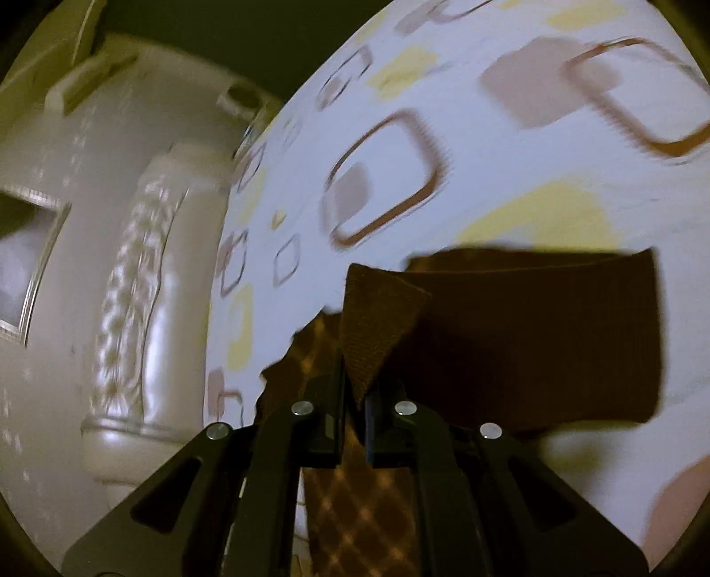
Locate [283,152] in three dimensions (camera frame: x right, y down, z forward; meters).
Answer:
(-0.248, -0.480, 0.858)

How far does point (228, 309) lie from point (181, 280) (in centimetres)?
39.4

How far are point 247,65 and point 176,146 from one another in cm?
126.8

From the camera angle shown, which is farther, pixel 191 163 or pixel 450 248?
pixel 191 163

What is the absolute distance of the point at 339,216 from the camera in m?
0.480

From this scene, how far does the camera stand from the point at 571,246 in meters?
0.188

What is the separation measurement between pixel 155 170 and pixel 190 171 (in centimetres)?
22.4

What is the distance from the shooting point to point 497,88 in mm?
264

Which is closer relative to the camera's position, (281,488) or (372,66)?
(281,488)

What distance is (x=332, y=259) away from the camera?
0.465 metres

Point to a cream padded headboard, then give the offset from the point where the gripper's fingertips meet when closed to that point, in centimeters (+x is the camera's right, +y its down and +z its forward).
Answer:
(138, 284), offset (-95.5, -5.8, 80.8)

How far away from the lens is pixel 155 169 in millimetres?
1153

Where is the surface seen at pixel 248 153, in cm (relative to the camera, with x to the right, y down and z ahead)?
(-60.7, -77.7, 135.2)

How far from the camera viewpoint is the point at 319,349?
42.4cm

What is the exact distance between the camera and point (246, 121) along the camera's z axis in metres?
1.851

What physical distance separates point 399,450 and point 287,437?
0.031m

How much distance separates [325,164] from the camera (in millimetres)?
578

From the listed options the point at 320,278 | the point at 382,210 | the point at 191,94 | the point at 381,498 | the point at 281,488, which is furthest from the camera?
the point at 191,94
